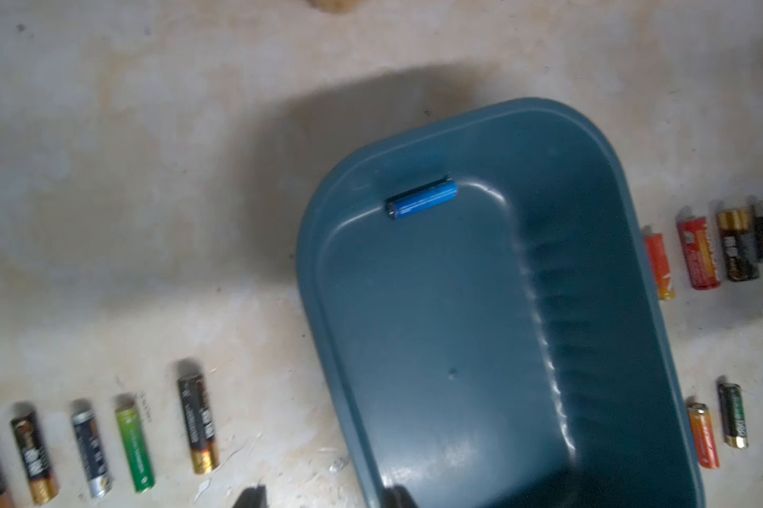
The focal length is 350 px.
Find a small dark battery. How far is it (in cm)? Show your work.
Position in the image: (730, 393)
Edges: (728, 383), (737, 448)
Span in pixels = √((737 - 728)² + (448 - 383)²) = 66 px
True span ≈ 4.5 cm
Distance = focal length × true span / span in pixels = 350 × 4.5 / 66 = 23.9 cm
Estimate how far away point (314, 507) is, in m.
0.210
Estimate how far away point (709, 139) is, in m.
0.259
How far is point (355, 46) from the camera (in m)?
0.212
